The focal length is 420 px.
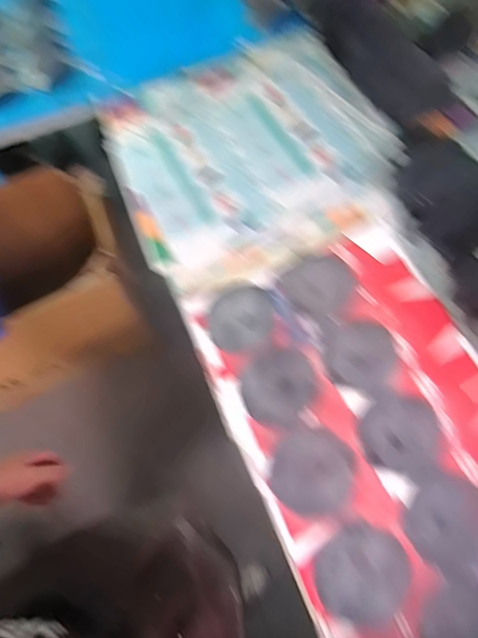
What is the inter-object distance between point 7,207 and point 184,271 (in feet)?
2.294

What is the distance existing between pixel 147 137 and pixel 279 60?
0.418 meters

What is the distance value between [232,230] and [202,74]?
0.506 metres

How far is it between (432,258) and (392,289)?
11.1cm

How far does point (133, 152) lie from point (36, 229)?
504 mm

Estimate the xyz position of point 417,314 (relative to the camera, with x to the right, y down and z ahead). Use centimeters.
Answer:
(35.6, -0.9, 84.3)

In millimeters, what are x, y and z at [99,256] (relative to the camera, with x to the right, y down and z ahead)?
(-381, -172, 1154)

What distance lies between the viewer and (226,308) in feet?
2.830

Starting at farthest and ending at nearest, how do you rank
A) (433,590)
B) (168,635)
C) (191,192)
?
(191,192) → (433,590) → (168,635)

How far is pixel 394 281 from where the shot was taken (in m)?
0.872

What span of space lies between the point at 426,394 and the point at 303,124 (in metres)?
0.703

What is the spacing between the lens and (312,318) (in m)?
0.838

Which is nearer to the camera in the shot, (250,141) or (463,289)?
(463,289)

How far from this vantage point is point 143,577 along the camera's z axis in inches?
19.27

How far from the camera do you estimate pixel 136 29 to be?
1697 mm

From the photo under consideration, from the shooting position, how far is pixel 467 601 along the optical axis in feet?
2.134

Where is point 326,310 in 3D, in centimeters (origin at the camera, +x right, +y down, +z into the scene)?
(17.4, -1.8, 84.4)

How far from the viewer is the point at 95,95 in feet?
3.658

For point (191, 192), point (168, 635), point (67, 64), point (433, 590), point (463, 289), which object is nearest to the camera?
point (168, 635)

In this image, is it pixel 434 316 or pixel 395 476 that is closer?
pixel 395 476

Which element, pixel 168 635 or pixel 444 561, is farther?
pixel 444 561

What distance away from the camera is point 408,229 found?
36.28 inches

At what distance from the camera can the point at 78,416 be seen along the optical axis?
6.369ft
